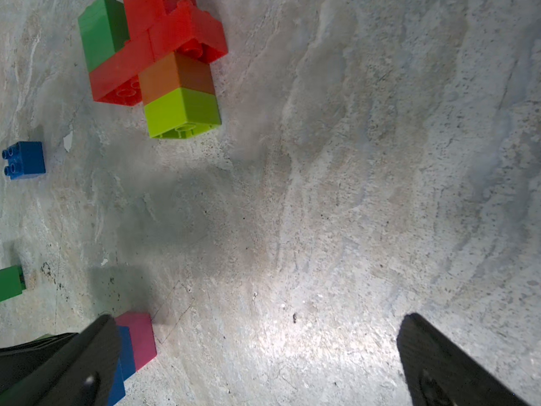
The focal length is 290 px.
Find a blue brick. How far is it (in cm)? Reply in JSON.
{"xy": [23, 156], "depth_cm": 28.8}
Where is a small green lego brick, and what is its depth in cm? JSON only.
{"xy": [183, 113], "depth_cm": 16.2}
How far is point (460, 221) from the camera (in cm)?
12.7
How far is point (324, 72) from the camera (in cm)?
15.4
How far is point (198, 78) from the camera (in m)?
0.177
